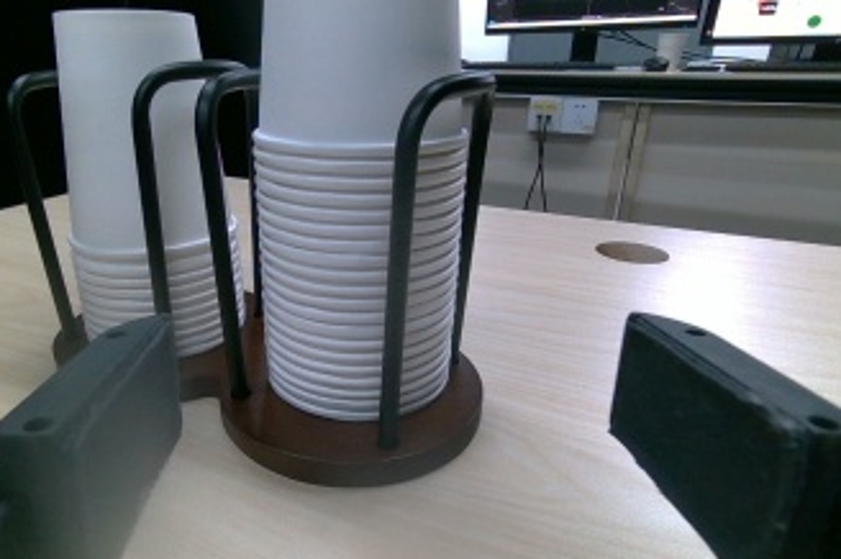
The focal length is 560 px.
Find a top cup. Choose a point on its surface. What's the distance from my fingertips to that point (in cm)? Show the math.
Where the fingertips would meet: at (392, 339), depth ≈ 11.2 cm
Top cup: at (355, 52), depth ≈ 15.7 cm
Ahead = object depth - fingertip depth = 15.7 - 11.2 = 4.5 cm
Right of the fingertips ≈ -0.7 cm
Down from the fingertips ≈ -7.9 cm
Total distance = sqrt(ahead^2 + right^2 + down^2) = sqrt(4.5^2 + (-0.7)^2 + (-7.9)^2) = 9.1 cm
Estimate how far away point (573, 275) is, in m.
0.367
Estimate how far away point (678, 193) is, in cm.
145.6
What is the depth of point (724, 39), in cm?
152.9
